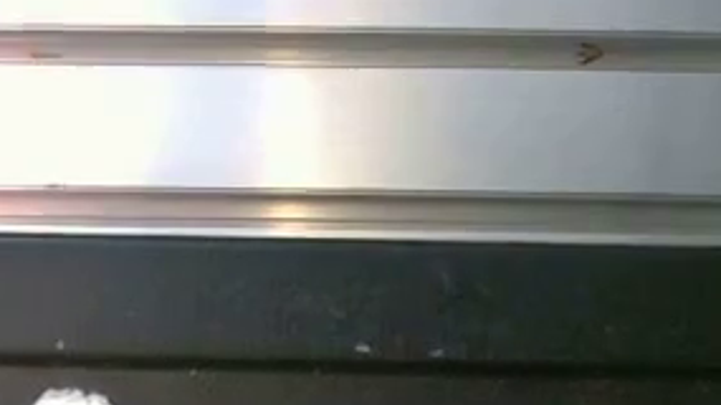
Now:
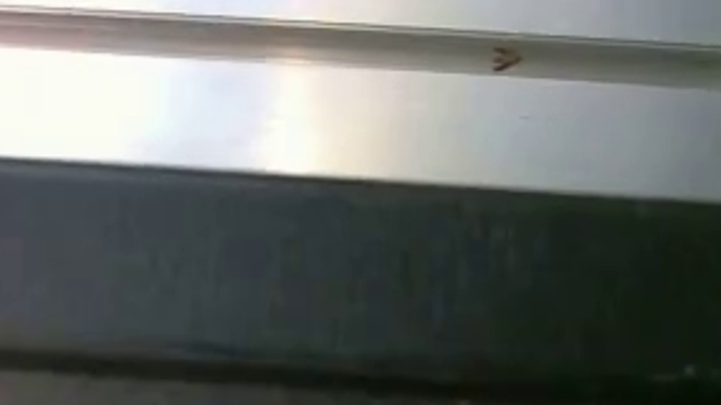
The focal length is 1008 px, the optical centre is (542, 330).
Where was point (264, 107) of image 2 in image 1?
[374, 108]
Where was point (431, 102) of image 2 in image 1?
[526, 96]
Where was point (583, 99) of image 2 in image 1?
[664, 88]
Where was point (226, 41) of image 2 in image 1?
[334, 49]
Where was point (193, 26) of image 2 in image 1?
[303, 36]
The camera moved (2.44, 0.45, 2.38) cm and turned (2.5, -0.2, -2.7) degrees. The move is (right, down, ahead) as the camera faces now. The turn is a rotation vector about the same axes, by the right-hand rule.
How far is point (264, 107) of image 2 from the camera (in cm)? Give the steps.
Same point in image 1: (374, 108)
Lens distortion: small
Corrected for the turn = (374, 108) rotated by (-2.5, 0.2, 2.7) degrees = (389, 146)
Disparity in x = 389 - 264 = 125 px
Pixels from centre = 389 - 542 = -153 px
Depth = (focal length * move right - pixels from centre * move ahead) / disparity = (1008 * 2.44 - (-153) * 2.38) / 125 = (2459.52 - (-364.14)) / 125 = 2823.66 / 125 = 22.6 cm
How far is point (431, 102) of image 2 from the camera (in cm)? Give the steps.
Same point in image 1: (526, 96)
Lens distortion: small
Corrected for the turn = (526, 96) rotated by (-2.5, 0.2, 2.7) degrees = (540, 142)
Disparity in x = 540 - 431 = 109 px
Pixels from centre = 540 - 542 = -2 px
Depth = (focal length * move right - pixels from centre * move ahead) / disparity = (1008 * 2.44 - (-2) * 2.38) / 109 = (2459.52 - (-4.76)) / 109 = 2464.28 / 109 = 22.6 cm
